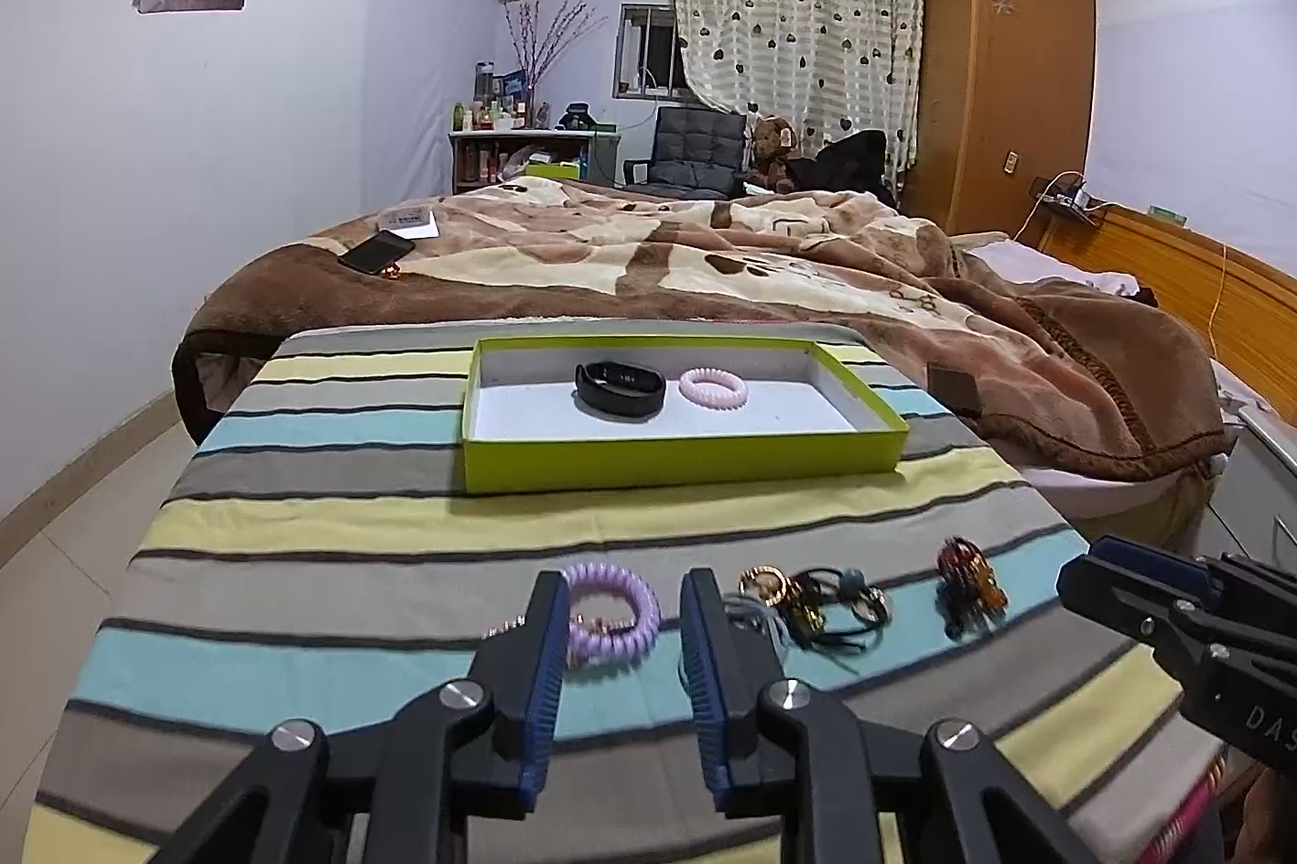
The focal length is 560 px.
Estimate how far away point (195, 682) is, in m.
0.168
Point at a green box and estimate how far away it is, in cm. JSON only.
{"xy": [520, 380], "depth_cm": 42.1}
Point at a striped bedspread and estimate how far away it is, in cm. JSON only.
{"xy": [317, 570], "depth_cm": 23.7}
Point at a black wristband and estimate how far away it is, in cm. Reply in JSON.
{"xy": [632, 393], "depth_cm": 41.0}
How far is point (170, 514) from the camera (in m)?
0.249
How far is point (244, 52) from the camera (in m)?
1.081
